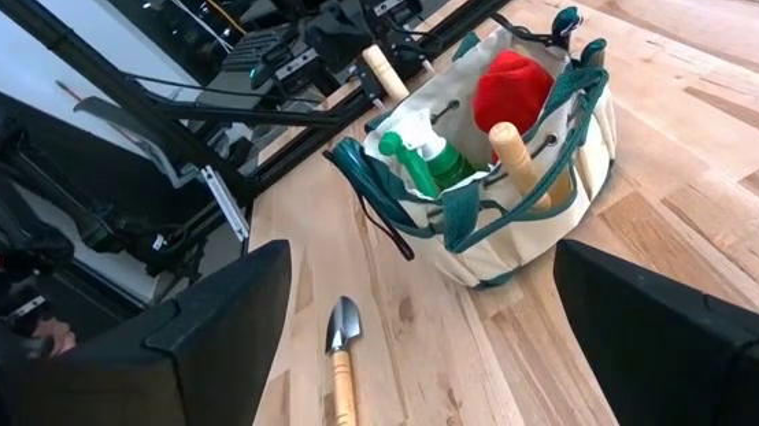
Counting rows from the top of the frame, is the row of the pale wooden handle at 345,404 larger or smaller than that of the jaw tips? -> The row number is larger for the pale wooden handle at 345,404.
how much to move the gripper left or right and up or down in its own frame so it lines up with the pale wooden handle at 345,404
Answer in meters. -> Go 0.052m left and 0.281m down.
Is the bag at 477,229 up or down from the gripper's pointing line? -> It's down.
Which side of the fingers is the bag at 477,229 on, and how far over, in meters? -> Probably 0.050m right.
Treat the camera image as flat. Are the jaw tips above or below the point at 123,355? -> In the camera image, the jaw tips are above the point at 123,355.
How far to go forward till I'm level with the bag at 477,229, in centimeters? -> Looks like 18.1cm.
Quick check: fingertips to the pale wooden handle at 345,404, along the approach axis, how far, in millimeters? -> Close to 211mm.
